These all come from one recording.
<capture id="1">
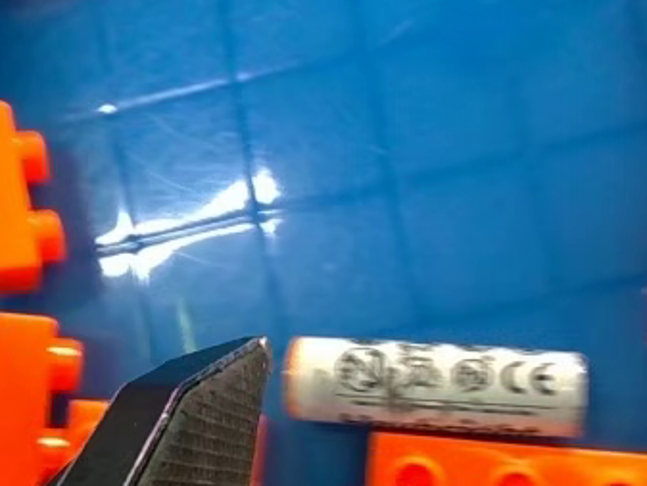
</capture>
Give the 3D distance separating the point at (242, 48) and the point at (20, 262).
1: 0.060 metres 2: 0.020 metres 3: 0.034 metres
1
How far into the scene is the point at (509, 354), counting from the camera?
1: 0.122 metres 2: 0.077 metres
1
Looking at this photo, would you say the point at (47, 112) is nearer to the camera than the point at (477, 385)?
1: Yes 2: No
2
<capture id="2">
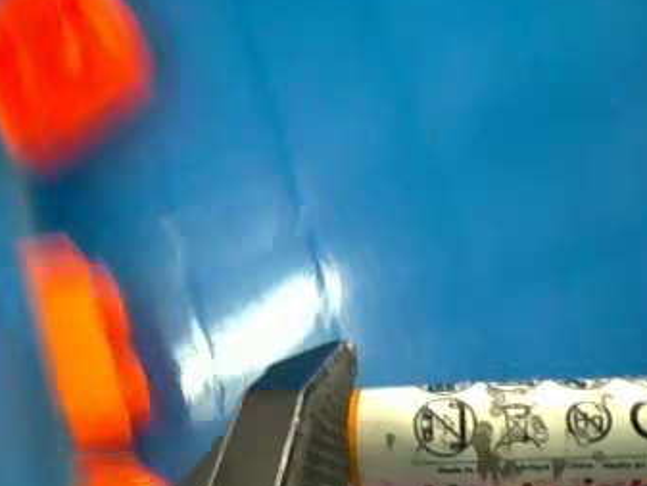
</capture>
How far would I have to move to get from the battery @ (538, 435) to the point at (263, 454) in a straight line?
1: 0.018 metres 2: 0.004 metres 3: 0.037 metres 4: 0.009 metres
3
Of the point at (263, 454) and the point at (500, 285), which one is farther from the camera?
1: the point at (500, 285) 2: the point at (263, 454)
1
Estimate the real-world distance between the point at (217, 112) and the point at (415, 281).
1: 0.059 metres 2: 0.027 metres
1
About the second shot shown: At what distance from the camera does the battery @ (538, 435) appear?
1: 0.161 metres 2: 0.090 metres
2
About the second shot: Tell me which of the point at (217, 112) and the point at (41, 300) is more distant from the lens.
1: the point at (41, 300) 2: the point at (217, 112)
2
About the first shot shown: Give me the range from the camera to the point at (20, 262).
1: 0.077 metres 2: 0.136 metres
2
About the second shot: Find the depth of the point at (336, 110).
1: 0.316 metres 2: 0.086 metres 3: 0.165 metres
3
